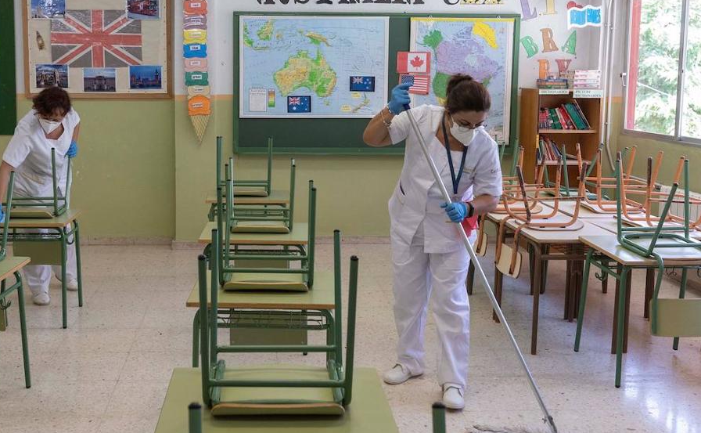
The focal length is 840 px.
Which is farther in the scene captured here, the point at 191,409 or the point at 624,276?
the point at 624,276

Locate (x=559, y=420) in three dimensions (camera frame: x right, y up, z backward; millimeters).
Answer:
(843, -822, -3428)

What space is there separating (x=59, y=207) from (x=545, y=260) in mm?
2659

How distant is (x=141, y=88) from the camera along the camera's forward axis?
21.9ft

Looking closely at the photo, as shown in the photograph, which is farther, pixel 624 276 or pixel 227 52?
pixel 227 52

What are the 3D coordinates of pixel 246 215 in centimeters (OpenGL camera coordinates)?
(-53, 0, -428)

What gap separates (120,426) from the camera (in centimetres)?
329

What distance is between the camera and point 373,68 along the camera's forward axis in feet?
22.1

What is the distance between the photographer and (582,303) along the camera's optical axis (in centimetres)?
418

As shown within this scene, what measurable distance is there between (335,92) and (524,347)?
3.10 m

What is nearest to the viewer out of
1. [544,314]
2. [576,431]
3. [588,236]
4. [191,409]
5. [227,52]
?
[191,409]

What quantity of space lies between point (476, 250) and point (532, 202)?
448 mm

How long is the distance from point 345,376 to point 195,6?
5074 mm

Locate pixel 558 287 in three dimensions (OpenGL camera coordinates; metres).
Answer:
(1.37, -0.47, -5.56)

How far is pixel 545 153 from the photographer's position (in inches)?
263

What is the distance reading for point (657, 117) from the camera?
6.42 metres

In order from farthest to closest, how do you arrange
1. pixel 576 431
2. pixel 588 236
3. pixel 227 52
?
1. pixel 227 52
2. pixel 588 236
3. pixel 576 431

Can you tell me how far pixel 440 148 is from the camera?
11.5 ft

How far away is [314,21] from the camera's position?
261 inches

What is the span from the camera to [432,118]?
354cm

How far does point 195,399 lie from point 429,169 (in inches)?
73.4

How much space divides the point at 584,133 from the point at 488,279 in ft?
5.90
